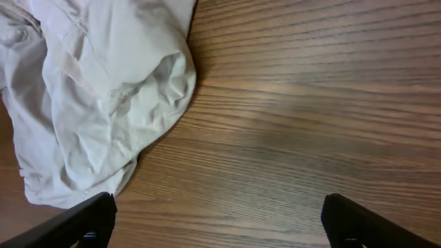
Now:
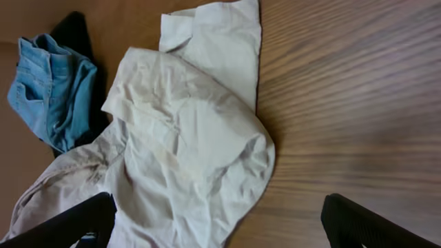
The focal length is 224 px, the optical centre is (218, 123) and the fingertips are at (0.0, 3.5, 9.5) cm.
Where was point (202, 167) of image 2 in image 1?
[109, 79]
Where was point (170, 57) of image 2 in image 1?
out of view
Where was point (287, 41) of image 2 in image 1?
out of view
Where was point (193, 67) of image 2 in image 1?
out of view
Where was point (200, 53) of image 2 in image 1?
out of view
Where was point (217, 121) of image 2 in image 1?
[134, 26]
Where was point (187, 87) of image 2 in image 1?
out of view
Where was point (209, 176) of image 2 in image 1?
[115, 89]
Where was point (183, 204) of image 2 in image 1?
[79, 119]
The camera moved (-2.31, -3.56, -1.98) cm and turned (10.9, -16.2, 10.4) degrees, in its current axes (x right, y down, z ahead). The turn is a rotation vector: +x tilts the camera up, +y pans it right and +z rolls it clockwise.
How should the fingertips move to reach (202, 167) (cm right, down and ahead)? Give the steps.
In image 1: (109, 79)
Lens distortion: small
Without the rotation = (109, 79) rotated by (-10.9, 16.2, -10.4) degrees = (178, 137)
Parallax in y = 137 - 167 = -30 px
Pixels from centre = 137 - 123 = 14 px
Depth = (focal length * move down - pixels from centre * move ahead) / parallax = (224 * (-3.56) - 14 * (-1.98)) / (-30) = (-797.44 - (-27.72)) / (-30) = -769.72 / (-30) = 25.7 cm
Right of the camera = (x - centre x) * depth / focal length = (202 - 218) * 25.7 / 224 = -1.8 cm
Down from the camera = (y - centre y) * depth / focal length = (167 - 123) * 25.7 / 224 = 5.0 cm
Offset = (right, down, depth) - fingertips = (-1.8, 5.0, 25.7) - (0.0, 3.5, 9.5) = (-1.8, 1.5, 16.2) cm
Between the fingers? no
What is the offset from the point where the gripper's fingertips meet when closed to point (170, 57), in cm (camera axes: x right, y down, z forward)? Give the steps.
In image 1: out of view, so can't triangulate
Estimated depth ≈ 30.9 cm
Right of the camera = (x - centre x) * depth / focal length = (170 - 218) * 30.9 / 224 = -6.6 cm
Down from the camera = (y - centre y) * depth / focal length = (57 - 123) * 30.9 / 224 = -9.1 cm
Offset = (right, down, depth) - fingertips = (-6.6, -9.1, 30.9) - (0.0, 3.5, 9.5) = (-6.6, -12.6, 21.4) cm
Between the fingers? no
